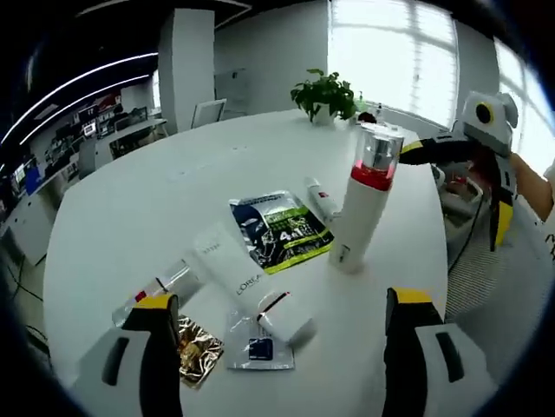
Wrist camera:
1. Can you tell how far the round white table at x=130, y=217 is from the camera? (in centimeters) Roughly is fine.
27 cm
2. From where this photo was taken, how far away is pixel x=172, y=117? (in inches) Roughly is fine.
83 in
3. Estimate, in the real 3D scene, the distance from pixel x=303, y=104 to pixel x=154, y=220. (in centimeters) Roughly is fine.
93 cm
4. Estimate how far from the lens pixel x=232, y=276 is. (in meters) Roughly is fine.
0.20 m
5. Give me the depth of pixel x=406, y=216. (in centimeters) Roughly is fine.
30 cm
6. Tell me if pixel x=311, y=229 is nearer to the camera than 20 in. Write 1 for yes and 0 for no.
1
